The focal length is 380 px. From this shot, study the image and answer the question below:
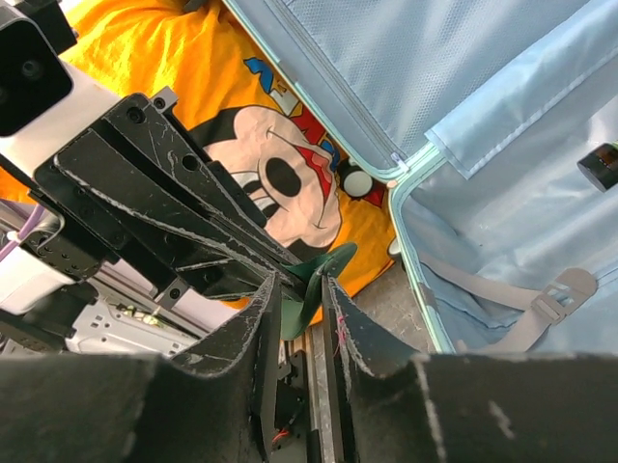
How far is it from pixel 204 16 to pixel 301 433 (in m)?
0.58

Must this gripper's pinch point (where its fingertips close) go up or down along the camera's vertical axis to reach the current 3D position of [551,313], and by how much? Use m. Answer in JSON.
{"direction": "down", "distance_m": 0.058}

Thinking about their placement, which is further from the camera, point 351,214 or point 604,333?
point 351,214

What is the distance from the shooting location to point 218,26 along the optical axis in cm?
48.7

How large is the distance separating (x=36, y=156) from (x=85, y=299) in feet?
1.25

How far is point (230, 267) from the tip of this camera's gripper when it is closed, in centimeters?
5.3

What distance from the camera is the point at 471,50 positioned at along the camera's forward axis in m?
0.46

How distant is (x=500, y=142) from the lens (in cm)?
47.1

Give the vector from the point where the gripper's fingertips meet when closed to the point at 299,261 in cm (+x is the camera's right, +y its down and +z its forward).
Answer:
(-0.1, -0.9, 0.7)

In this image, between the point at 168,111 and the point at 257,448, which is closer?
the point at 257,448

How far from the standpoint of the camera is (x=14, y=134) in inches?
6.54

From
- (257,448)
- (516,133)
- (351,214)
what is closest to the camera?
(257,448)

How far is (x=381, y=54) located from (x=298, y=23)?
0.11 meters

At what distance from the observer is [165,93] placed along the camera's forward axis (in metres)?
0.19

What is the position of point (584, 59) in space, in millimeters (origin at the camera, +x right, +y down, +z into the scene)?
(313, -196, 422)

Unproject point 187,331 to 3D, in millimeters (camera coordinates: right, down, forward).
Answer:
(-265, 219, 834)

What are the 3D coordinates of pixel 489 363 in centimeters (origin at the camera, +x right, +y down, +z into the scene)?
(1.6, 1.2, 3.4)

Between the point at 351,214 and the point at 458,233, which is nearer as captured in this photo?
the point at 458,233

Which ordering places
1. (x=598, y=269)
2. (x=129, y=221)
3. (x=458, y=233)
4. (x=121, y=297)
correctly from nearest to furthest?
(x=129, y=221), (x=598, y=269), (x=458, y=233), (x=121, y=297)

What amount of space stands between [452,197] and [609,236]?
18.4 centimetres

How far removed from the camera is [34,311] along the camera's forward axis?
45.1cm

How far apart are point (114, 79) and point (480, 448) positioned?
1.811 feet

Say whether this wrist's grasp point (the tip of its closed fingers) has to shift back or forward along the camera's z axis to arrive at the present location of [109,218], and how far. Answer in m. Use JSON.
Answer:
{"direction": "forward", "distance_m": 0.030}

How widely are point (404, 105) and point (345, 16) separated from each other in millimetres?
133

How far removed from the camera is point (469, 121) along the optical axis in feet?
1.53

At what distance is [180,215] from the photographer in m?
0.16

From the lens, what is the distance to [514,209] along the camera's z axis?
481mm
